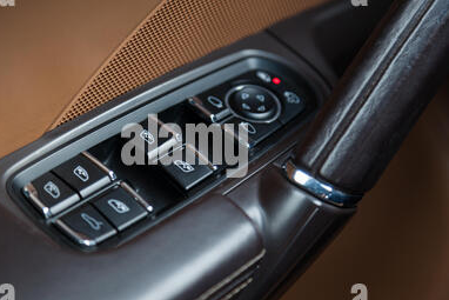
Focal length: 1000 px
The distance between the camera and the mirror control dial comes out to 18.7 in.
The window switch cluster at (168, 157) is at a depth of 17.3 in.
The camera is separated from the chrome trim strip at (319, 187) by 16.6 in.
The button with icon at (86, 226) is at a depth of 16.3 in.
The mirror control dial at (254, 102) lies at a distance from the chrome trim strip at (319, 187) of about 2.8 in.
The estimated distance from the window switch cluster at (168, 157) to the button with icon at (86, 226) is 2.0 in.
